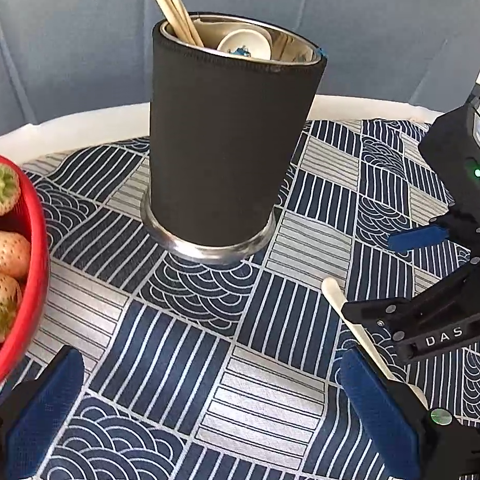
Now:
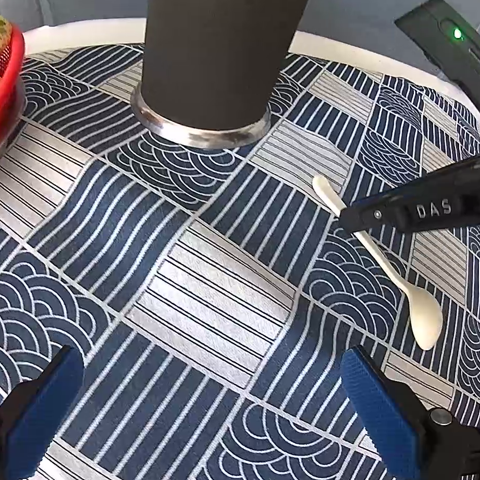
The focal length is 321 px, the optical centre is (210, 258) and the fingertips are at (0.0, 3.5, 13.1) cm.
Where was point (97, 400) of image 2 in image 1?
out of view
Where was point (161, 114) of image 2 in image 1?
[178, 236]
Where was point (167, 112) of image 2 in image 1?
[184, 236]
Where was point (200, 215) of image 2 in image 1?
[237, 339]
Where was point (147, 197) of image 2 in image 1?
[190, 332]
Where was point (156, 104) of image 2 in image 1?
[171, 227]
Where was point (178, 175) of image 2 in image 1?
[208, 299]
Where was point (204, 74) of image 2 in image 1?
[219, 205]
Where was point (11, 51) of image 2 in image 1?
[26, 205]
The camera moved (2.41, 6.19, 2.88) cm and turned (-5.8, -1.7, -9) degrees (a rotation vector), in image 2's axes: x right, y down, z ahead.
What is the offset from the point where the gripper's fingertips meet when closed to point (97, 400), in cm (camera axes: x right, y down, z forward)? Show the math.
Same point in image 1: out of view, so can't triangulate
Estimated depth: about 14.0 cm
Right of the camera: about -5.6 cm
Down from the camera: about 7.0 cm
Offset = (right, down, depth) - fingertips = (-5.6, 7.0, 14.0) - (0.0, 3.5, 13.1) = (-5.6, 3.5, 0.9) cm
Between the fingers? no
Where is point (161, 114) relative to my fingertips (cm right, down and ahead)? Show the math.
Same point in image 1: (178, 236)
Lens distortion: too large to triangulate
Estimated depth: about 22.0 cm
Right of the camera: about -3.6 cm
Down from the camera: about -10.7 cm
Offset = (right, down, depth) - fingertips = (-3.6, -10.7, 22.0) - (0.0, 3.5, 13.1) = (-3.6, -14.2, 8.9) cm
Between the fingers? no
